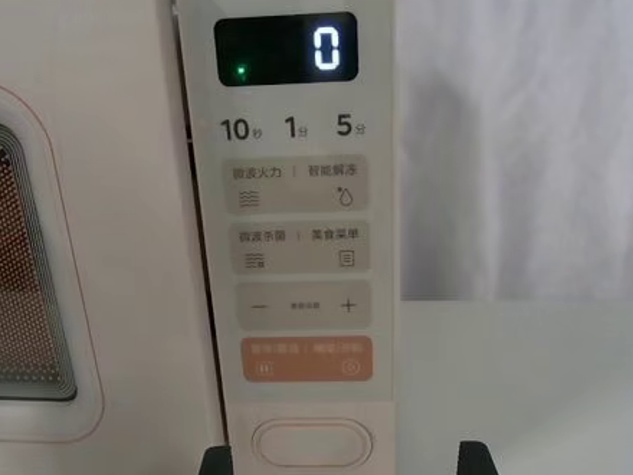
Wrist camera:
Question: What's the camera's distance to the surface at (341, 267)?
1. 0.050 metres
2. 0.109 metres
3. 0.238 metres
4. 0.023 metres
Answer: 3. 0.238 metres

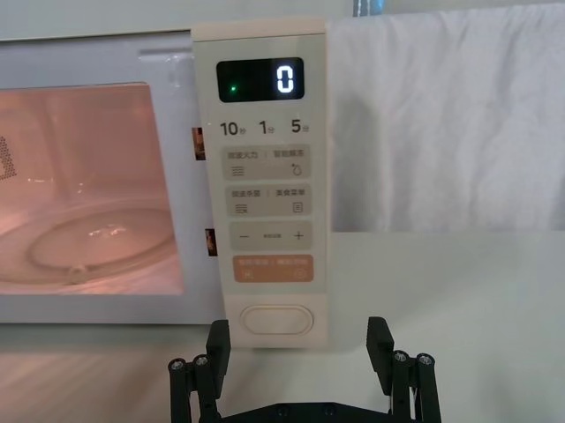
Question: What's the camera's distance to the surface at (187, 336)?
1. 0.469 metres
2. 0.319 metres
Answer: 2. 0.319 metres

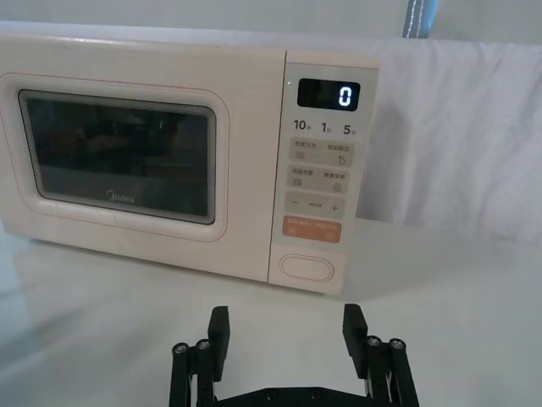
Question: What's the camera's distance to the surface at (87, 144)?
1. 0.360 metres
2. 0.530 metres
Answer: 1. 0.360 metres

